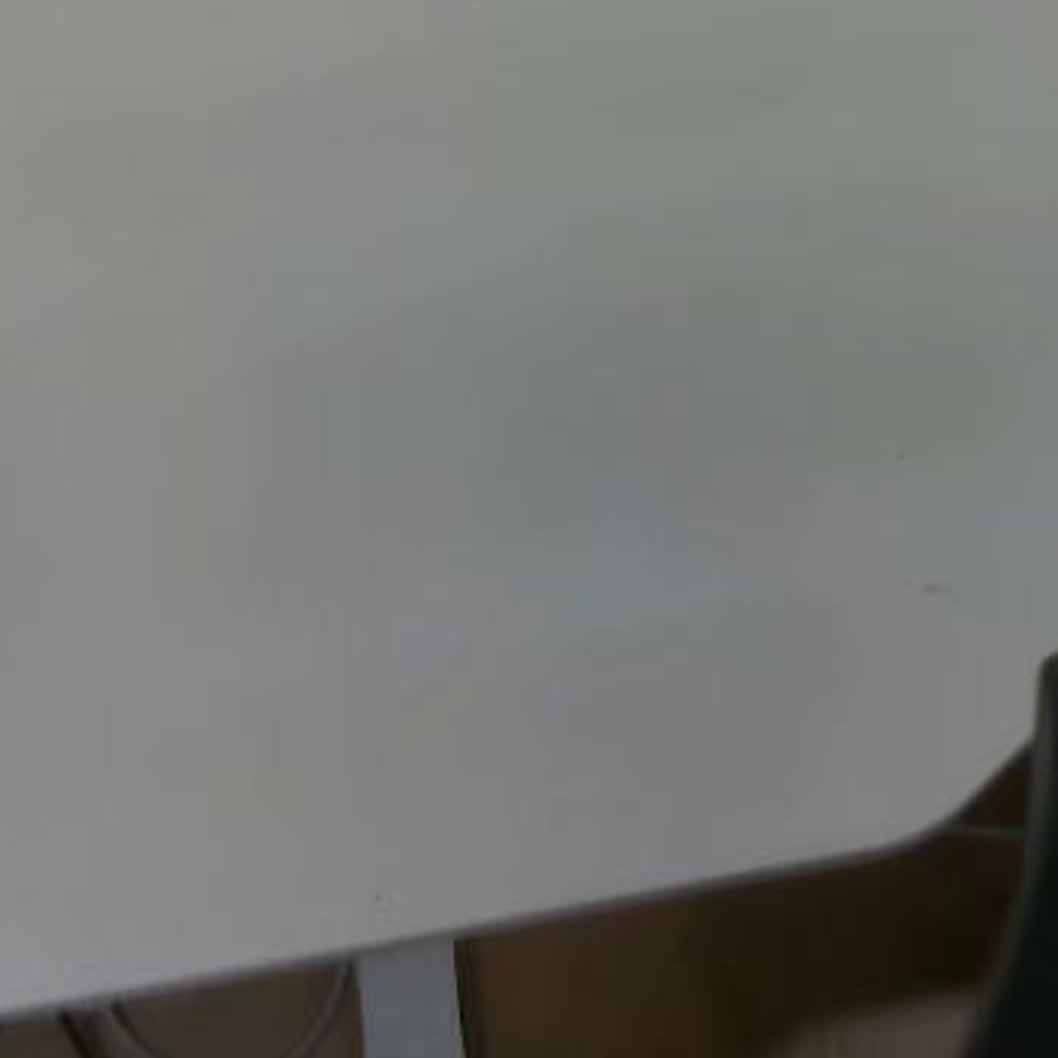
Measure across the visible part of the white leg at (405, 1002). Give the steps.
Real size ≈ 7.0 cm
Edges: (361, 1007), (457, 998)
Size in pixels = sqrt((457 - 361)^2 + (1007 - 998)^2) = 96 px
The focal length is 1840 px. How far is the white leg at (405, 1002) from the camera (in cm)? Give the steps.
Depth = focal length * real size / size in pixels = 1840 * 7.0 / 96 = 134.2 cm
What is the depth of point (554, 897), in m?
0.459
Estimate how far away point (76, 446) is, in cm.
50.4
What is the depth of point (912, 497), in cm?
49.3
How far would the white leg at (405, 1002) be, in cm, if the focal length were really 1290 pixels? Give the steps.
Depth = focal length * real size / size in pixels = 1290 * 7.0 / 96 = 94.1 cm
